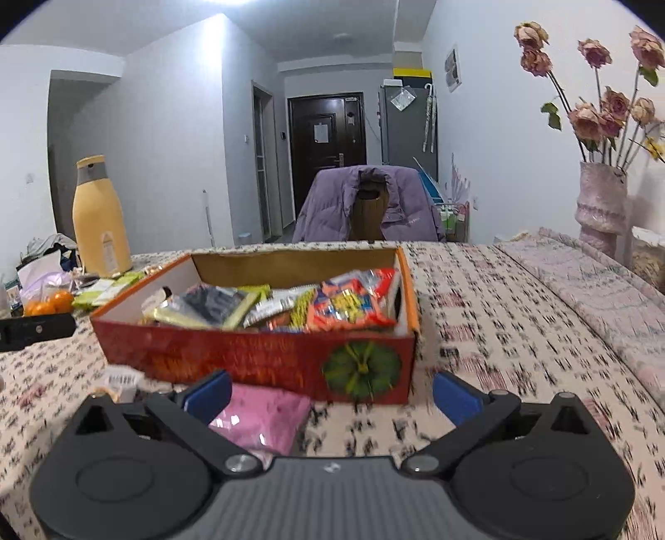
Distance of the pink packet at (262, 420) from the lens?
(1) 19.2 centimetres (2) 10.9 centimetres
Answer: 1
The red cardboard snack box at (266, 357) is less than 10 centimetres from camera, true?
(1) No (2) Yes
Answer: 1
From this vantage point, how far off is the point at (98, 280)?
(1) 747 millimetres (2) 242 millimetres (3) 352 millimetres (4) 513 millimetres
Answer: 4
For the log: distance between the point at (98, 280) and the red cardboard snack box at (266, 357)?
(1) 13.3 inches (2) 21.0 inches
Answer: 2
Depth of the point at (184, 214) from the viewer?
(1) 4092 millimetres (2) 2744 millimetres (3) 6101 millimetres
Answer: 2
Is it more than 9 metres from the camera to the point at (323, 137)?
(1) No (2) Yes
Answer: 1
